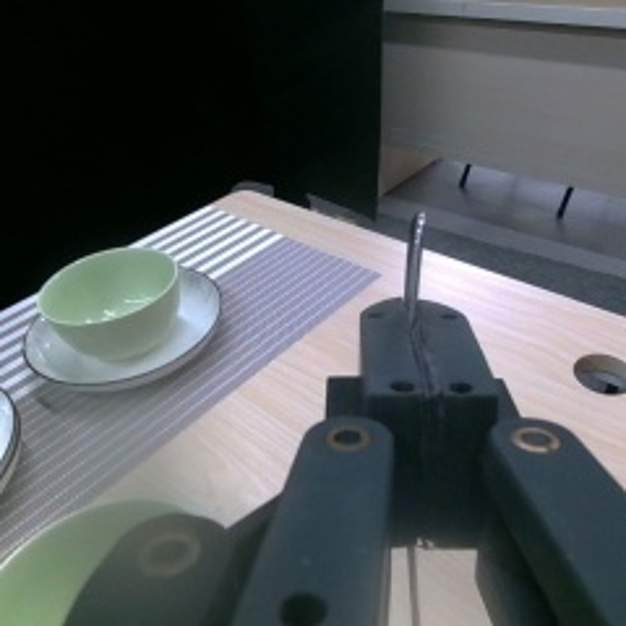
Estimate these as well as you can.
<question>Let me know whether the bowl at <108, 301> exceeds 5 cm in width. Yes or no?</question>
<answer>yes</answer>
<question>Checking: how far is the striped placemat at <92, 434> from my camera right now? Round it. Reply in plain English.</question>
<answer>The distance from the camera to the striped placemat at <92, 434> comes out to 46 cm.</answer>
